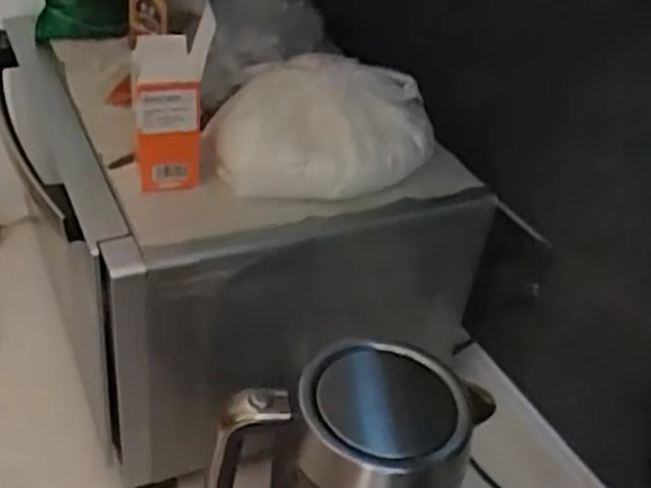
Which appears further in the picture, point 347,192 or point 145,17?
point 145,17

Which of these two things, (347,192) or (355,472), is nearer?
(355,472)

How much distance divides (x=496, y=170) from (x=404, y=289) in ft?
0.451

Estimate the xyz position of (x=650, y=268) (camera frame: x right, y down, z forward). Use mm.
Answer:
(276, 21, 655)

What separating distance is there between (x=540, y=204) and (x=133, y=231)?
35.5 centimetres

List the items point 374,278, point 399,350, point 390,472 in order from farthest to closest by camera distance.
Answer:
1. point 374,278
2. point 399,350
3. point 390,472

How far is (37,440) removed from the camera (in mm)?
759

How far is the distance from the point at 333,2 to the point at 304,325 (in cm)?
26.9

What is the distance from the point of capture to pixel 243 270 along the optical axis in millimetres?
573

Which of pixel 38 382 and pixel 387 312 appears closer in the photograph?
pixel 387 312

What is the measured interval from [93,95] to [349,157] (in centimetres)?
28.8

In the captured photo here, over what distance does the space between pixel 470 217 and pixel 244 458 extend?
30.4 cm

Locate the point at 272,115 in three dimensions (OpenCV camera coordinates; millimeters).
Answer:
(-44, -108, 638)

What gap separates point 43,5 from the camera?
83.7cm

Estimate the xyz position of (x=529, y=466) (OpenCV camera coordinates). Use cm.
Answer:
(20.6, 22.5, 77.7)

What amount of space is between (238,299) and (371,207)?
0.440ft

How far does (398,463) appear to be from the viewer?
50.9 cm

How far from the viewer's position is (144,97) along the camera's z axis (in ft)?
1.890

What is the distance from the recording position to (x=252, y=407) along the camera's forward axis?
1.767 feet

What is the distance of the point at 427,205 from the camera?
25.18 inches

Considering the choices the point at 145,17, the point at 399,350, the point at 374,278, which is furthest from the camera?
the point at 145,17

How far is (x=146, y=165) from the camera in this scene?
63.7cm

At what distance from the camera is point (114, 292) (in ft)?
1.823
